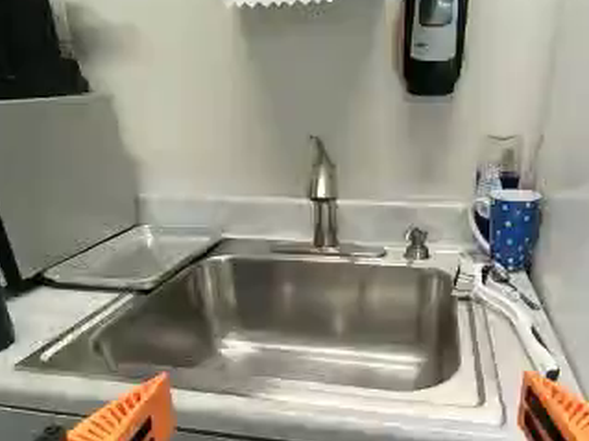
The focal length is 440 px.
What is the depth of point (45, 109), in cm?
79.3
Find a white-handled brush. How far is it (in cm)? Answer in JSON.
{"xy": [519, 316], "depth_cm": 63.0}
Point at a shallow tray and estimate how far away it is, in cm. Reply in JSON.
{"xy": [132, 259], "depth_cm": 95.0}
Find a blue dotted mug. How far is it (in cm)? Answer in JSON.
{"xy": [510, 233], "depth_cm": 79.5}
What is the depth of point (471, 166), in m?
0.938
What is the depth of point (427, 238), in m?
0.986
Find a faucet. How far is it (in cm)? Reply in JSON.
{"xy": [322, 200], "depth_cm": 92.1}
